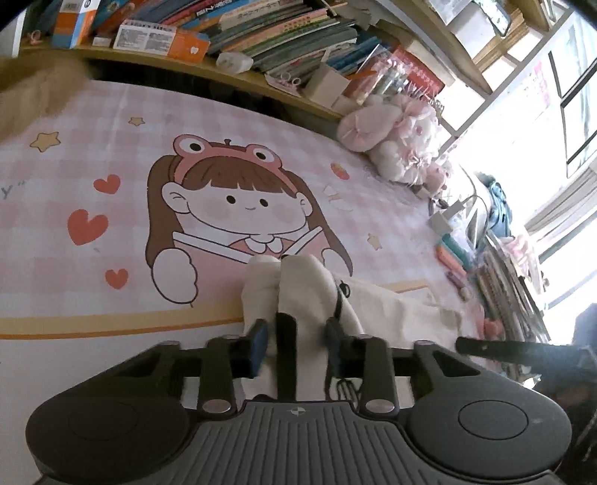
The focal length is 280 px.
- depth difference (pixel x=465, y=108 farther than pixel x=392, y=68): 9 centimeters
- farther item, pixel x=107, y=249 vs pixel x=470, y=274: Pixel x=470, y=274
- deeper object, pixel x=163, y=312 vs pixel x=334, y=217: Pixel x=334, y=217
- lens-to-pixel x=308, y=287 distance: 15 centimeters
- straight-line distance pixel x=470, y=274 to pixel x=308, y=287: 48 centimeters
